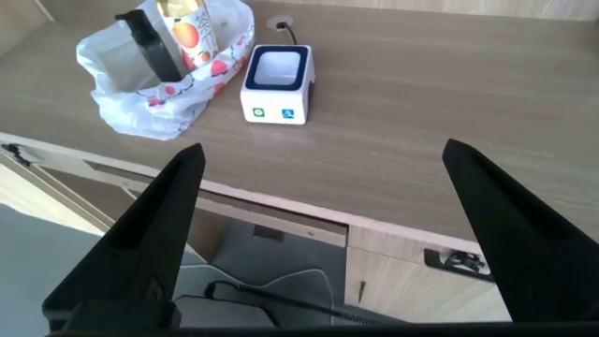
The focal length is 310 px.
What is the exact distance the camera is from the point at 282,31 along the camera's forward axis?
638 millimetres

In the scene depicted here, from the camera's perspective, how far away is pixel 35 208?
113.6 cm

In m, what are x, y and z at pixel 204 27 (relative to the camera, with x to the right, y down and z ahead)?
(-0.150, -0.224, 0.488)

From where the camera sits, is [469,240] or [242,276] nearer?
[469,240]

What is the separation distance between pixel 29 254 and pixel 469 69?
161.3 cm

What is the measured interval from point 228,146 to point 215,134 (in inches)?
1.41

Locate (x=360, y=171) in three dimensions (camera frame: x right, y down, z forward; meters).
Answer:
(0.087, 0.006, 0.424)

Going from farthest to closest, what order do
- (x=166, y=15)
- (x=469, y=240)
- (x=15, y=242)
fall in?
(x=15, y=242)
(x=166, y=15)
(x=469, y=240)

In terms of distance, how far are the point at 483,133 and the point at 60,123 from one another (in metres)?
0.69

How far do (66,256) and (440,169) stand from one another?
138.8 cm

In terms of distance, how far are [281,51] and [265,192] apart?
22.4 cm

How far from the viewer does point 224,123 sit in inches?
19.58

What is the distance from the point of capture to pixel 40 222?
1.29 metres

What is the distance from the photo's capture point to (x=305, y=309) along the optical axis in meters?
0.98

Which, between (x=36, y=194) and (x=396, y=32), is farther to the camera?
(x=36, y=194)

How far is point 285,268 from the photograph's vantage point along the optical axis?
106.8 centimetres

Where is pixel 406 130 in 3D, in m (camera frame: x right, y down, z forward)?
(0.163, -0.056, 0.460)

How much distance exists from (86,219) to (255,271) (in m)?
0.59

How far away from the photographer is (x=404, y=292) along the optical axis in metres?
0.66

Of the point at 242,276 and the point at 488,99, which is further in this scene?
the point at 242,276

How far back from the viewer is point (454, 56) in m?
0.55

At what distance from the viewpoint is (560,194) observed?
1.259 ft

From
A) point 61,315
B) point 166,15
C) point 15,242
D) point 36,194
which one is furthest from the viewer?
point 15,242
